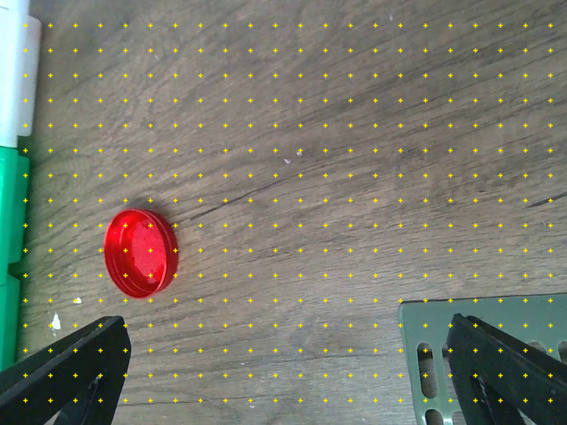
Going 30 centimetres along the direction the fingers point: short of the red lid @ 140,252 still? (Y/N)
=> N
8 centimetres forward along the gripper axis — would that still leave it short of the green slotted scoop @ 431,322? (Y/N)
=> N
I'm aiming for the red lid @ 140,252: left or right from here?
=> left
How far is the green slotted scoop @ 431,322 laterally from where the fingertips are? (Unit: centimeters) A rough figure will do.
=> right 7
